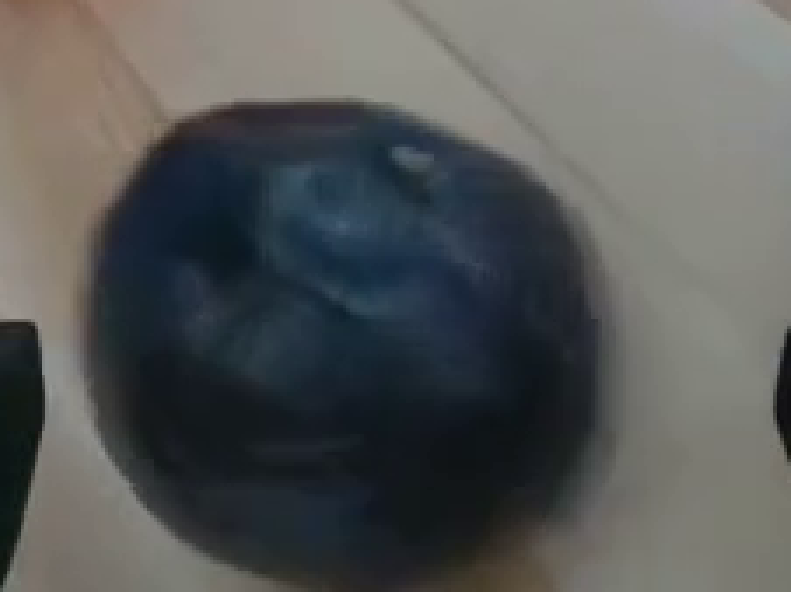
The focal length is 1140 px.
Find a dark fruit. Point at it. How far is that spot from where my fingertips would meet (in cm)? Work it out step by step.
Where the fingertips would meet: pixel (434, 373), depth ≈ 11.0 cm
Dark fruit: pixel (341, 299), depth ≈ 11.8 cm
Forward = object depth - fingertip depth = 11.8 - 11.0 = 0.8 cm
Right of the fingertips ≈ -0.9 cm
Down from the fingertips ≈ -0.6 cm
Straight-line distance = sqrt(forward^2 + right^2 + down^2) = sqrt(0.8^2 + (-0.9)^2 + (-0.6)^2) = 1.3 cm
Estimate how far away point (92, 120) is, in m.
0.212
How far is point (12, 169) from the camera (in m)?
0.211
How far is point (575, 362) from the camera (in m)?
0.123
